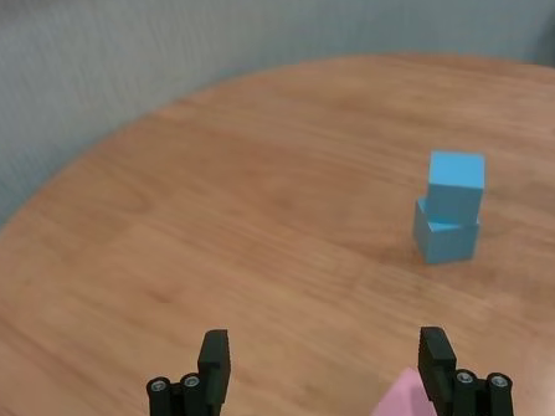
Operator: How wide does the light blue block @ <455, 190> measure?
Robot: 3 cm
